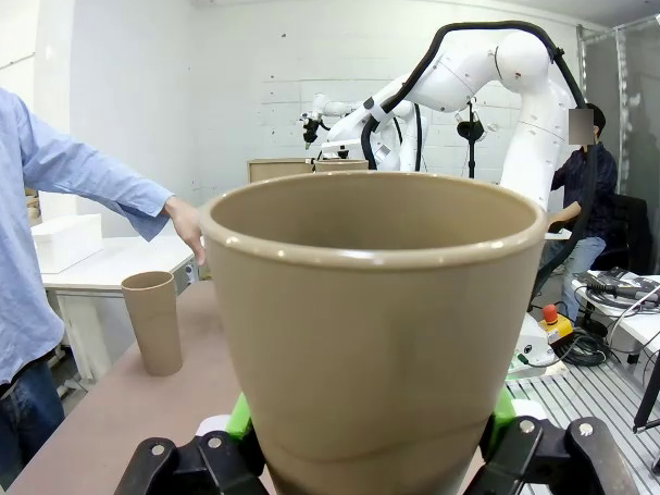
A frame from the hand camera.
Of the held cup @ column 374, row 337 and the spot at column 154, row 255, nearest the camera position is the held cup @ column 374, row 337.
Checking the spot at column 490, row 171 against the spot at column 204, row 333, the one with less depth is the spot at column 204, row 333.
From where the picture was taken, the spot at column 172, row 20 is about 2.7 metres away.
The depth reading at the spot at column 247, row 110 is 3.4 metres.
